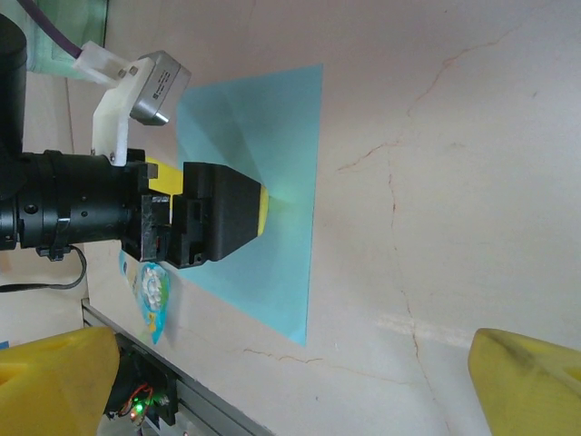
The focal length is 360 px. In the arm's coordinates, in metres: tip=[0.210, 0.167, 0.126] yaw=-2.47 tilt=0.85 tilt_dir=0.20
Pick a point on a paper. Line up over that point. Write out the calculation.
Paper: pixel (255, 124)
Spot straight below the gripper: (462, 268)
Error right in the image ≈ -0.158 m
Error up in the image ≈ 0.084 m
Image right, in the arm's axes = (cos(yaw), sin(yaw)) = (cos(-2.47), sin(-2.47)) = (-0.783, -0.622)
Image up, in the arm's axes = (-sin(yaw), cos(yaw)) = (0.622, -0.783)
Move = error right × image right + error up × image up = -0.158 × (-0.783, -0.622) + 0.084 × (0.622, -0.783) = (0.176, 0.033) m
Target = tip + move = (0.210, 0.167) + (0.176, 0.033) = (0.386, 0.200) m
Distance to move = √(0.176² + 0.033²) = 0.179 m
Lined up before moving (within 0.02 m)? 0.179 ≥ 0.02, so no
